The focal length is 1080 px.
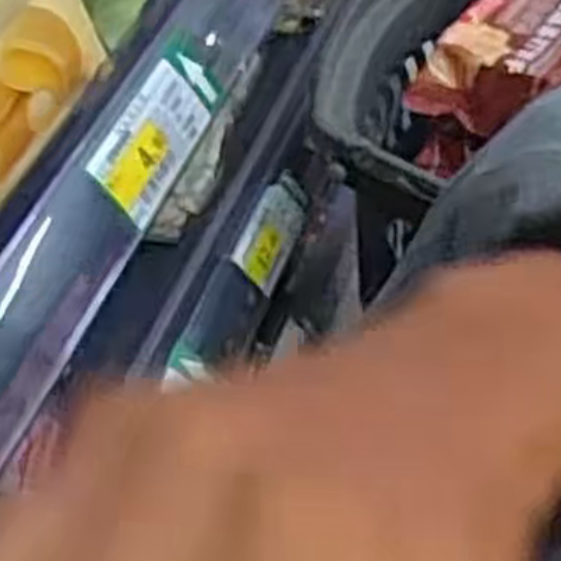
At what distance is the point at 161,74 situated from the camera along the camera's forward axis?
459 mm

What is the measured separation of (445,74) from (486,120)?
0.041 m

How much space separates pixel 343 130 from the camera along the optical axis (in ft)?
2.027

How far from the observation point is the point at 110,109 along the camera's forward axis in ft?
1.409

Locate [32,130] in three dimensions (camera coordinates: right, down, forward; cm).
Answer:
(-8.9, -5.4, 38.4)

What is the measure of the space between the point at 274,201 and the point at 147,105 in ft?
0.820

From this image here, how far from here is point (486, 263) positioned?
276mm

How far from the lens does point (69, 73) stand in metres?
0.398

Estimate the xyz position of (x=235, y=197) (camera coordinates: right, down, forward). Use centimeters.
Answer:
(-2.8, -5.2, 67.1)

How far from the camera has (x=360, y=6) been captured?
27.99 inches

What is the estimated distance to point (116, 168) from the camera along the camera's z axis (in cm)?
42.7

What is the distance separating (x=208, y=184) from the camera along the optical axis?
2.153 feet

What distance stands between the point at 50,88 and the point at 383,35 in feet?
1.265

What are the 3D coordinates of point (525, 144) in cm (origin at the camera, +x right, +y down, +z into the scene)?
(8.9, -5.0, 40.3)

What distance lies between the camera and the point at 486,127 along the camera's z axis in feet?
2.337

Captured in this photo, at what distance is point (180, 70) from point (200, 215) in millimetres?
190
